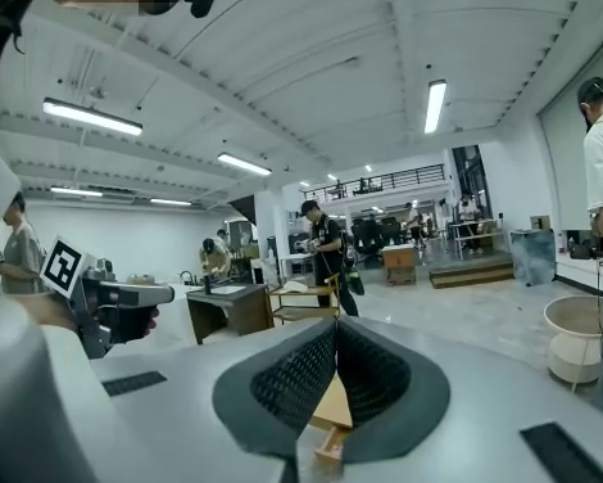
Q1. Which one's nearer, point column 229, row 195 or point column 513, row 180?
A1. Point column 513, row 180

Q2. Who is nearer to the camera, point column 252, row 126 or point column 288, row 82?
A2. Point column 288, row 82

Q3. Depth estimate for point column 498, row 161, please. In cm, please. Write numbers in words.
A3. Two hundred forty-six centimetres

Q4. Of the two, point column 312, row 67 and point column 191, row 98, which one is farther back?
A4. Point column 191, row 98

